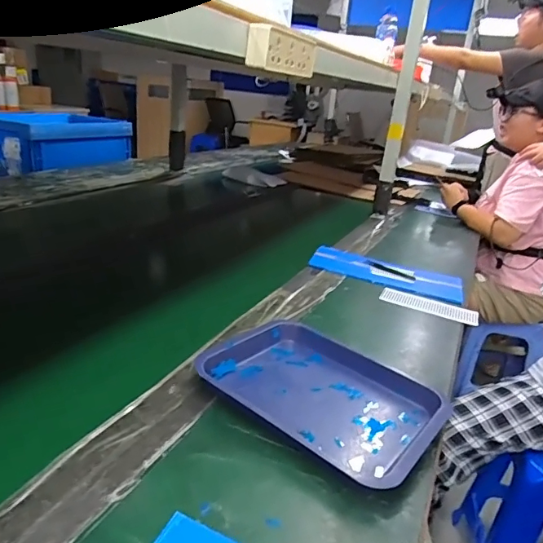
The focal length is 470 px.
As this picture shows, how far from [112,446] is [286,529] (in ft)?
0.65

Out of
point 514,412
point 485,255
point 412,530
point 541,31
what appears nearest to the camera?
point 412,530

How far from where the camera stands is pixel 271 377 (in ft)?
2.09

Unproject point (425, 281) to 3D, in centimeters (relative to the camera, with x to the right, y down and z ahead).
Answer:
(34.3, 2.3, 105.2)

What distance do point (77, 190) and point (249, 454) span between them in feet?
4.10

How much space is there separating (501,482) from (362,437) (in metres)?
0.96

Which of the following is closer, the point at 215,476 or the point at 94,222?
the point at 215,476

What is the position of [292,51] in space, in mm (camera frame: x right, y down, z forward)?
(30, -313, 672)

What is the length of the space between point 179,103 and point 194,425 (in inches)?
62.61

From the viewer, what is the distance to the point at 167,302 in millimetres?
2203

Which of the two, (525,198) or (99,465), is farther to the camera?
(525,198)

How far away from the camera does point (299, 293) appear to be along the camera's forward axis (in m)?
0.94

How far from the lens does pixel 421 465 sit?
20.38 inches

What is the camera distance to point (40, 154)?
2294 mm

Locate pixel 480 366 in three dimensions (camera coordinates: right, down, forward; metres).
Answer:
(0.994, 0.452, 2.244)

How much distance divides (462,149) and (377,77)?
154.9cm

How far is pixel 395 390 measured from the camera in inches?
25.27

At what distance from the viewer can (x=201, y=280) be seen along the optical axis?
2.42 meters

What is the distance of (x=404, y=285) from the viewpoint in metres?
1.04

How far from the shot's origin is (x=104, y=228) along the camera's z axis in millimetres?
1694

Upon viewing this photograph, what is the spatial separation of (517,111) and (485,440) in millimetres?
1095

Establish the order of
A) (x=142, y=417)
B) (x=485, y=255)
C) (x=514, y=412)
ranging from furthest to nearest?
(x=485, y=255)
(x=514, y=412)
(x=142, y=417)

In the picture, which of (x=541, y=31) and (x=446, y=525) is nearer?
(x=446, y=525)
